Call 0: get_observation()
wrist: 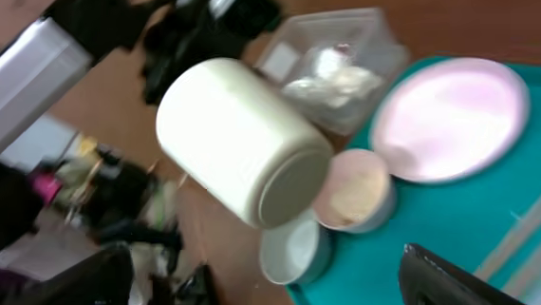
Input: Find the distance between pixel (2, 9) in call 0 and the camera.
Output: The image puts pixel (2, 9) in call 0 at a depth of 80.3cm.
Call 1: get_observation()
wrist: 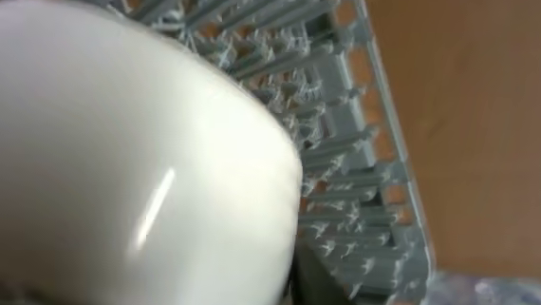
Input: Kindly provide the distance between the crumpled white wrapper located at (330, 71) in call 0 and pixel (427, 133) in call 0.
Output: The actual distance between the crumpled white wrapper located at (330, 71) in call 0 and pixel (427, 133) in call 0 is close to 24.4cm.
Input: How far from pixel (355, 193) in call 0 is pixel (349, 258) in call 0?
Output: The direct distance between pixel (349, 258) in call 0 and pixel (355, 193) in call 0 works out to 9.0cm.
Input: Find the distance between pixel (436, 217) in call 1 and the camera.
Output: Pixel (436, 217) in call 1 is at a depth of 62.0cm.
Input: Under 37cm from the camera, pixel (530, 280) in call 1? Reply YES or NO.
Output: NO
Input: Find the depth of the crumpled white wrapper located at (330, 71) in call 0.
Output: Looking through the camera, the crumpled white wrapper located at (330, 71) in call 0 is about 60.4cm away.
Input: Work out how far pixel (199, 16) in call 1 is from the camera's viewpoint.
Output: From the lens, pixel (199, 16) in call 1 is about 26.0cm away.
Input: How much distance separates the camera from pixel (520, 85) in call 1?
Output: Pixel (520, 85) in call 1 has a depth from the camera of 49.1cm.
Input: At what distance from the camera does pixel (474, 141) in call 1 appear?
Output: From the look of it, pixel (474, 141) in call 1 is 54.7cm from the camera.
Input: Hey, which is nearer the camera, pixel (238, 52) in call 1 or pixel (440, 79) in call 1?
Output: Of pixel (238, 52) in call 1 and pixel (440, 79) in call 1, the camera is closer to pixel (238, 52) in call 1.
